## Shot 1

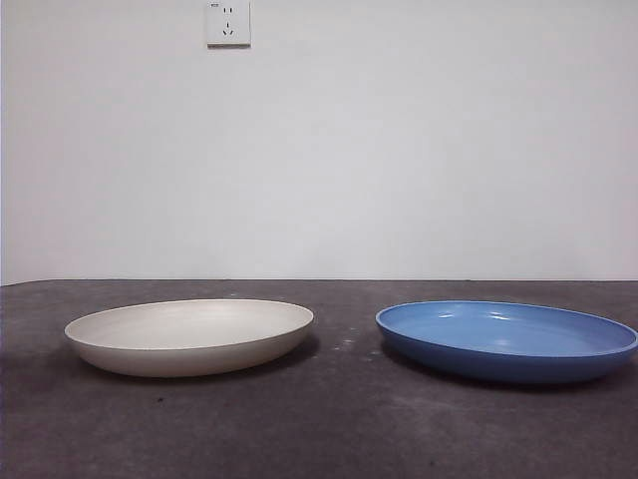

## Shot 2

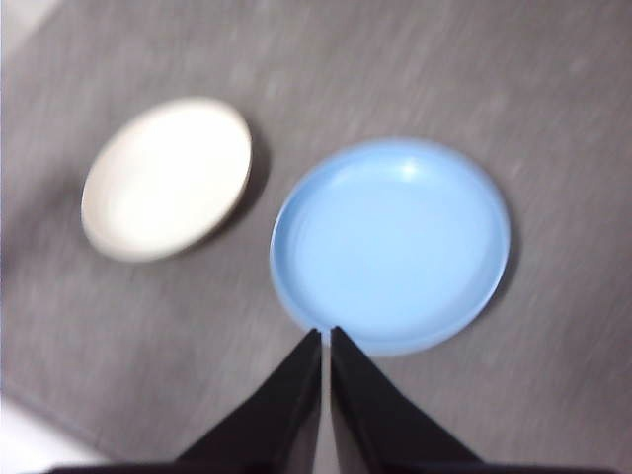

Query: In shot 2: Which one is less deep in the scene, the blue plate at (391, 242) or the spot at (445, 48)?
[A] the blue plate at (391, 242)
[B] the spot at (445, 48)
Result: A
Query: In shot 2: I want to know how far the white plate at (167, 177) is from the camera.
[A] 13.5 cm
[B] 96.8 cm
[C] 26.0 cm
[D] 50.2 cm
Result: D
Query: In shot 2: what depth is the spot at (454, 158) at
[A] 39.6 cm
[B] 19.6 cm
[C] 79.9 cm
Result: A
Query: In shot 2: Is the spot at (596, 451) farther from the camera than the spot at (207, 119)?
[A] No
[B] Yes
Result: A
